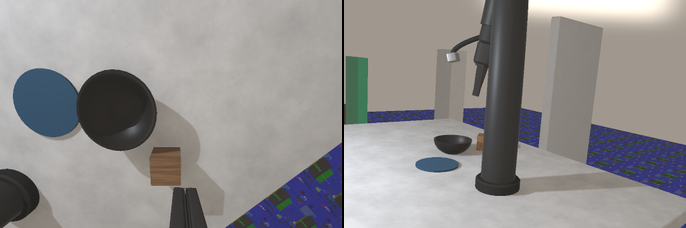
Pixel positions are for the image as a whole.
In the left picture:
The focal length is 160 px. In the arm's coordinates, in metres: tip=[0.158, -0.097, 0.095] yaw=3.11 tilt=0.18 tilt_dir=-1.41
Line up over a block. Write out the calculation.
Block: at (166, 167)
Spot straight below the gripper: (180, 135)
Offset right in the picture ≈ -0.017 m
Offset up in the picture ≈ -0.033 m
Picture right, in the arm's axes = (cos(yaw), sin(yaw)) = (cos(3.11), sin(3.11)) = (-1.000, 0.032)
Picture up, in the arm's axes = (-sin(yaw), cos(yaw)) = (-0.032, -1.000)
Move = offset right * picture right + offset up * picture up = -0.017 * (-1.000, 0.032) + (-0.033) * (-0.032, -1.000) = (0.018, 0.032) m
New position = tip + move = (0.158, -0.097) + (0.018, 0.032) = (0.176, -0.065) m
Length of the move = sqrt(0.018^2 + 0.032^2) = 0.037 m
Lined up before moving (within 0.02 m)? 0.037 >= 0.02, so no
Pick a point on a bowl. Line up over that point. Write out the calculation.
Bowl: at (116, 110)
Spot straight below the gripper: (180, 135)
Offset right in the picture ≈ -0.092 m
Offset up in the picture ≈ 0.035 m
Picture right, in the arm's axes = (cos(yaw), sin(yaw)) = (cos(3.11), sin(3.11)) = (-1.000, 0.032)
Picture up, in the arm's axes = (-sin(yaw), cos(yaw)) = (-0.032, -1.000)
Move = offset right * picture right + offset up * picture up = -0.092 * (-1.000, 0.032) + 0.035 * (-0.032, -1.000) = (0.091, -0.038) m
New position = tip + move = (0.158, -0.097) + (0.091, -0.038) = (0.249, -0.135) m
Length of the move = sqrt(0.091^2 + (-0.038)^2) = 0.099 m
Lined up before moving (within 0.02 m)? 0.099 >= 0.02, so no
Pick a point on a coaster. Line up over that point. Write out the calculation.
Coaster: at (46, 102)
Spot straight below the gripper: (180, 135)
Offset right in the picture ≈ -0.194 m
Offset up in the picture ≈ 0.043 m
Picture right, in the arm's axes = (cos(yaw), sin(yaw)) = (cos(3.11), sin(3.11)) = (-1.000, 0.032)
Picture up, in the arm's axes = (-sin(yaw), cos(yaw)) = (-0.032, -1.000)
Move = offset right * picture right + offset up * picture up = -0.194 * (-1.000, 0.032) + 0.043 * (-0.032, -1.000) = (0.193, -0.049) m
New position = tip + move = (0.158, -0.097) + (0.193, -0.049) = (0.351, -0.146) m
Length of the move = sqrt(0.193^2 + (-0.049)^2) = 0.199 m
Lined up before moving (within 0.02 m)? 0.199 >= 0.02, so no
